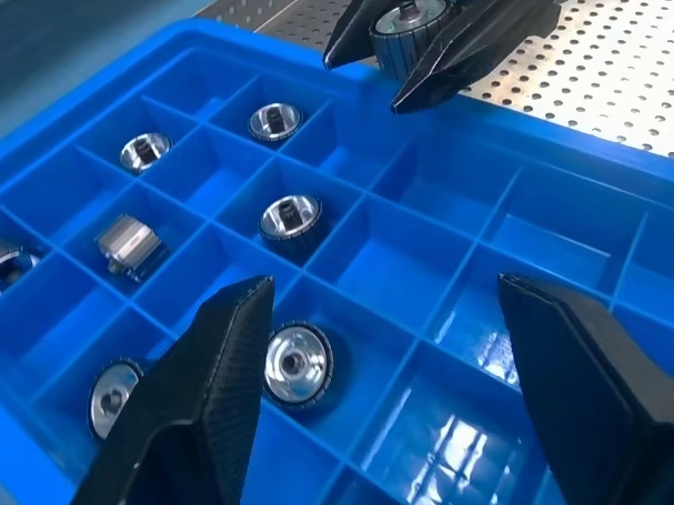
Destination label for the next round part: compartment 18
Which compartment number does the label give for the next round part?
Compartment 18

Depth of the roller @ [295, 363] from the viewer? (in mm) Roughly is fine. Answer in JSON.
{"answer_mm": 175}

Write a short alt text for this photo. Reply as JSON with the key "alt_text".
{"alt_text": "Dark gripper fingers over a divided tray holding small round metallic parts, with a second gripper holding a similar part at the top"}

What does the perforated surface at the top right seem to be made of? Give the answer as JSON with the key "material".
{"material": "metal"}

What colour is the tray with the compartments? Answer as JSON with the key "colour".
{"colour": "blue"}

